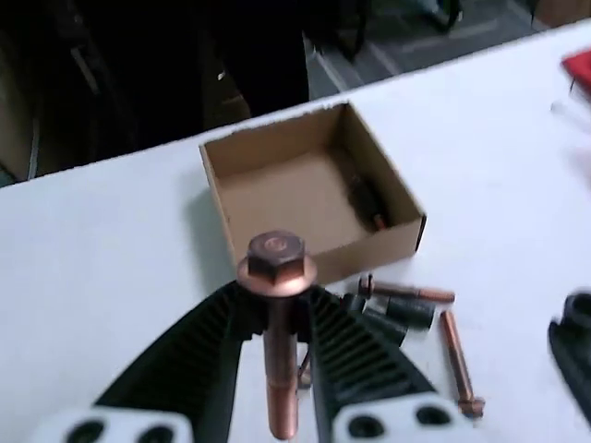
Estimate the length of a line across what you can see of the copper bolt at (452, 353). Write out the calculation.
Physical size ≈ 7.3 cm
Edge pixels: (440, 318), (476, 417)
Apparent size = √((476 − 440)² + (417 − 318)²) = 105 px
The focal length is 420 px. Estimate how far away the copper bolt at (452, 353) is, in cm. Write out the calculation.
Depth = focal length × physical size / apparent size = 420 × 7.3 / 105 = 29.2 cm
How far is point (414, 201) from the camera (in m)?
0.355
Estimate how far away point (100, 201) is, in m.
0.452
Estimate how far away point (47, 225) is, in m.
0.438
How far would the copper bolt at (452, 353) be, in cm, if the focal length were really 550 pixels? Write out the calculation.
Depth = focal length × physical size / apparent size = 550 × 7.3 / 105 = 38.2 cm
